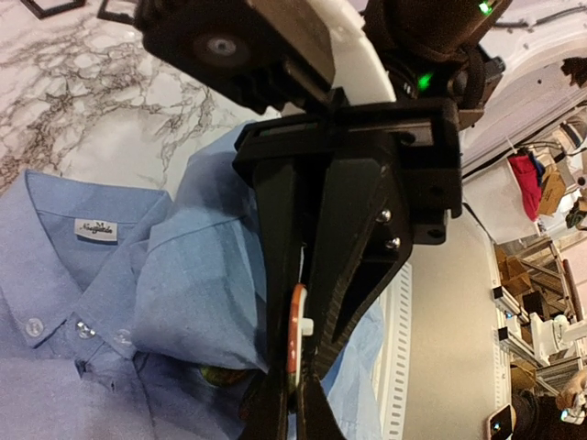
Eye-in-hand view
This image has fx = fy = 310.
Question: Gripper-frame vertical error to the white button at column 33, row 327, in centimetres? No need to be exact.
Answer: down 3 centimetres

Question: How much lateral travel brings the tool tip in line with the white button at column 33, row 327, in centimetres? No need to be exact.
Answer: left 15 centimetres

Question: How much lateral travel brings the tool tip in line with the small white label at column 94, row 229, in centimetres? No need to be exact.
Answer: left 15 centimetres

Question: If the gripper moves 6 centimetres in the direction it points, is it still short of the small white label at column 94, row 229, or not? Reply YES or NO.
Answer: YES

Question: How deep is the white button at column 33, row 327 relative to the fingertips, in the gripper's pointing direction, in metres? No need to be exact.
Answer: 0.03 metres

